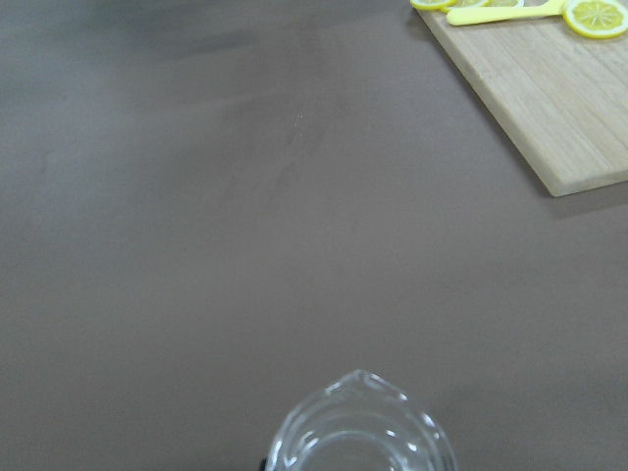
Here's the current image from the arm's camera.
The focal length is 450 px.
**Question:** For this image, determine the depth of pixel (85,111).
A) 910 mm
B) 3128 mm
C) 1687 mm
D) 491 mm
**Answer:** D

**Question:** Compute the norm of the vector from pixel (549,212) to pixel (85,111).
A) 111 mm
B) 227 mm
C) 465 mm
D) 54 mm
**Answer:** C

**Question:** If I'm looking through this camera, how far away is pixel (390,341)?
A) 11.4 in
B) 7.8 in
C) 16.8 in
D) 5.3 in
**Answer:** A

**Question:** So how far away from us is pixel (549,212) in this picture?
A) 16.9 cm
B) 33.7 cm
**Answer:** B

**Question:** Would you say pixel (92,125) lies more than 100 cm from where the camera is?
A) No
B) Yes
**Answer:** A

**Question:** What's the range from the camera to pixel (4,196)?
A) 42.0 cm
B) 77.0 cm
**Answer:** A

